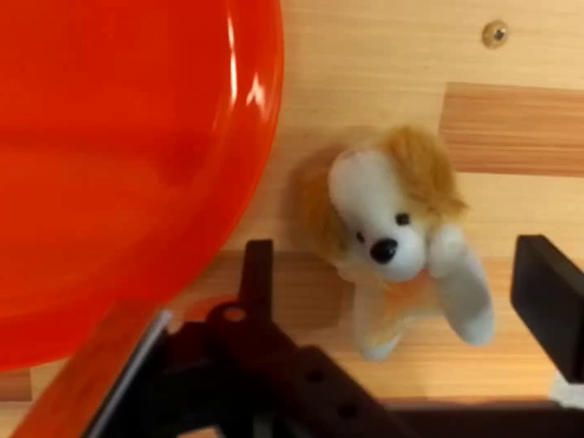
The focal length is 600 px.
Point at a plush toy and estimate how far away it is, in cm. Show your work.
Location: (376, 212)
Opposite edges: (356, 142), (408, 322)
Span in pixels = sqrt((408 - 356)**2 + (322 - 142)**2) = 187 px
Actual span ~ 6.0 cm
Distance from the camera = focal length * actual span / span in pixels = 600 * 6.0 / 187 = 19.3 cm
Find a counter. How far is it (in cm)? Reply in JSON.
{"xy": [365, 15], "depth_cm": 16.9}
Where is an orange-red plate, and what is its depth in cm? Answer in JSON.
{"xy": [20, 113], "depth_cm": 16.9}
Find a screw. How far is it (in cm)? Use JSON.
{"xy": [495, 34], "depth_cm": 17.5}
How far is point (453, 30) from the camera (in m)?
0.173
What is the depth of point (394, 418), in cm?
8.6
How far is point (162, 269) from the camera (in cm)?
18.1
